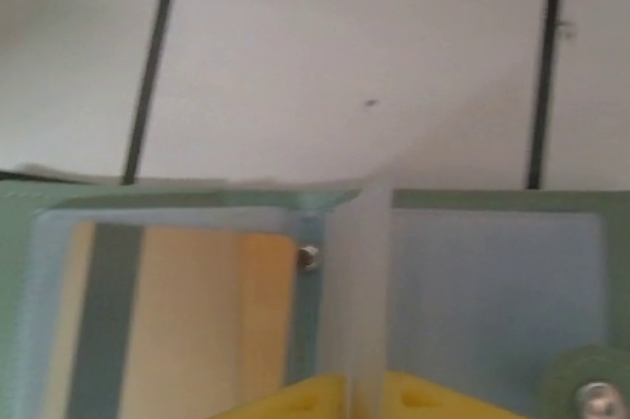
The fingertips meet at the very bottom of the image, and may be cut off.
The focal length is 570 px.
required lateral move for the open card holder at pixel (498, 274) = right
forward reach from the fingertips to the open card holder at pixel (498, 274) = 1.5 inches
